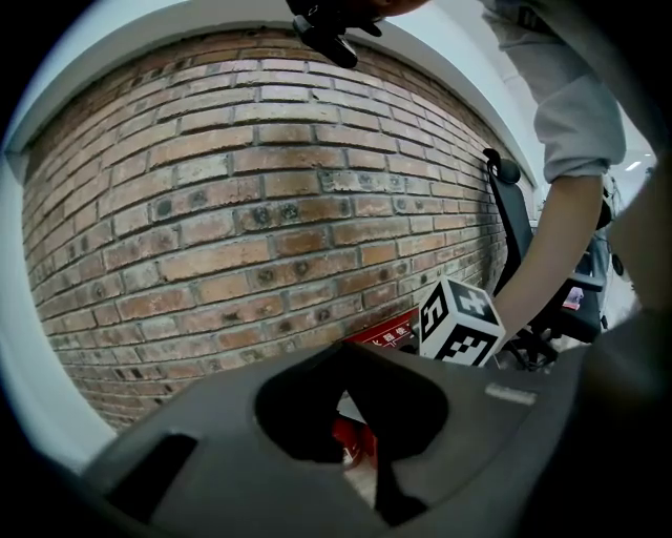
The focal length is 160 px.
point (231,256) camera distance:
27 cm
point (251,263) camera depth:
29 cm
point (426,273) farther than point (270,295) by:
18 cm
measured depth of point (213,156):
22 cm
farther one between point (365,159) and point (276,180):
point (365,159)
